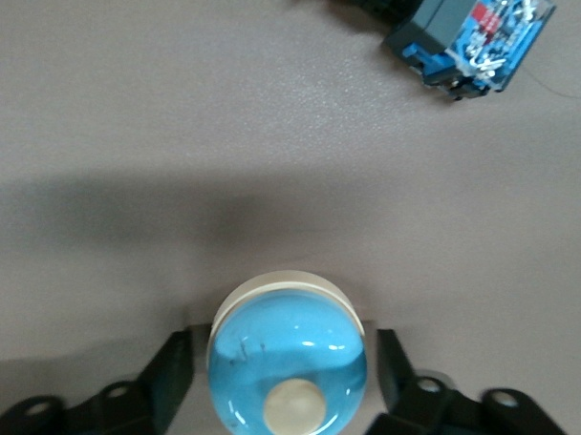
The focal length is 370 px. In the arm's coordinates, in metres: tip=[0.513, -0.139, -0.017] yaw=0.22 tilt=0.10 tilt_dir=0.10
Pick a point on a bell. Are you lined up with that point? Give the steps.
Bell: pixel (287, 358)
Going straight down, the gripper lands at: (283, 341)
Offset right in the picture ≈ 0.000 m
Offset up in the picture ≈ 0.016 m (as if seen from straight overhead; perspective puts the point's pixel below the landing spot)
Picture right, in the arm's axes = (cos(yaw), sin(yaw)) = (cos(0.22), sin(0.22)) = (0.976, 0.218)
Picture up, in the arm's axes = (-sin(yaw), cos(yaw)) = (-0.218, 0.976)
Move = offset right × picture right + offset up × picture up = 0.000 × (0.976, 0.218) + 0.016 × (-0.218, 0.976) = (-0.003, 0.016) m
Goal = tip + move = (0.513, -0.139) + (-0.003, 0.016) = (0.510, -0.123) m
Distance to move = √((-0.003)² + 0.016²) = 0.016 m
Lined up (within 0.02 m)? 0.016 < 0.02, so yes
